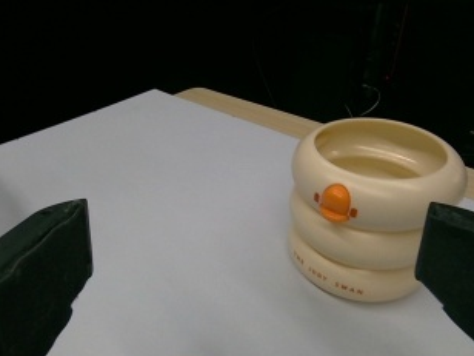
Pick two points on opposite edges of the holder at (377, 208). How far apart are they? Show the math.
Real span ≈ 12.6 cm
Edges: (370, 300), (384, 119)
Span in the image = √((384 − 370)² + (300 − 119)²) = 182 px
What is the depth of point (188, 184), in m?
0.364
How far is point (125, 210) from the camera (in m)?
0.336
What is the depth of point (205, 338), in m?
0.218
